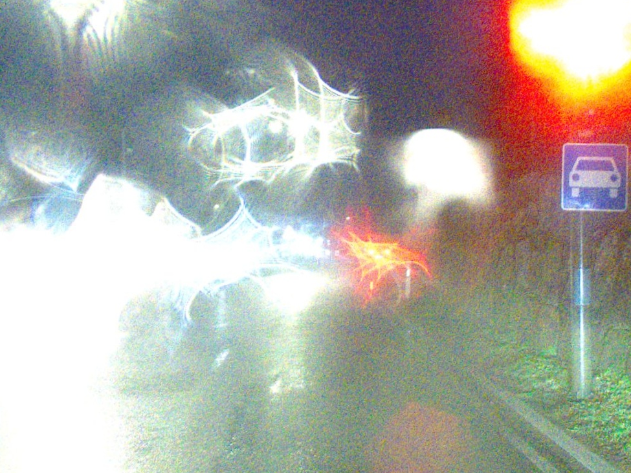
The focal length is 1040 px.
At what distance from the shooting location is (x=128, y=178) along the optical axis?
111 ft

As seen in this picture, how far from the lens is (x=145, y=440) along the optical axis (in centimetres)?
834

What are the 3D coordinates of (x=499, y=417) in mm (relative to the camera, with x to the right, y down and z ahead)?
(1735, 1626, 9782)

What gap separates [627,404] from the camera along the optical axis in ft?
30.1

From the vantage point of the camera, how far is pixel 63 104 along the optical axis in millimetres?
26445

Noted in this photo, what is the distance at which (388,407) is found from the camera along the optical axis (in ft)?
33.4

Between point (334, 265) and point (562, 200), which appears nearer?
point (562, 200)

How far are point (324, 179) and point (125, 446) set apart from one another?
62865 millimetres

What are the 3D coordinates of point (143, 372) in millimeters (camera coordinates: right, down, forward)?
(-2084, 1580, 12743)

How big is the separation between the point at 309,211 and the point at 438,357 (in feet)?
184

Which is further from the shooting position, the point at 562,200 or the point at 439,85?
the point at 439,85

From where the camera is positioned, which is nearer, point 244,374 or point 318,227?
point 244,374

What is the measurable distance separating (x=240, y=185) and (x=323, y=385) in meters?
59.3

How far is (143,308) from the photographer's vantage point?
2624 centimetres

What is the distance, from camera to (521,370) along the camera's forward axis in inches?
459

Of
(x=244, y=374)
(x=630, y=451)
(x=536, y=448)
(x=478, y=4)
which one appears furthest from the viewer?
(x=244, y=374)

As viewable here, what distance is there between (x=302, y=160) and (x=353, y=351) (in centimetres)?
5502

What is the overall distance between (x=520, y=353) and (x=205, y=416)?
17.0 feet

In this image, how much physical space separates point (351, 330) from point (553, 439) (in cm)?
1075

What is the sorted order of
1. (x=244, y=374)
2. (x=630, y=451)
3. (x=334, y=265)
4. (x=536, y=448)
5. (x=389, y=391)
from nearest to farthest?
(x=630, y=451) → (x=536, y=448) → (x=389, y=391) → (x=244, y=374) → (x=334, y=265)

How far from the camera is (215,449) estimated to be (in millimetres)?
8063

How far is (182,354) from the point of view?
15.0m

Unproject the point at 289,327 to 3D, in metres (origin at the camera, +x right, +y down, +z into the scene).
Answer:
(-1.73, 5.82, 70.47)
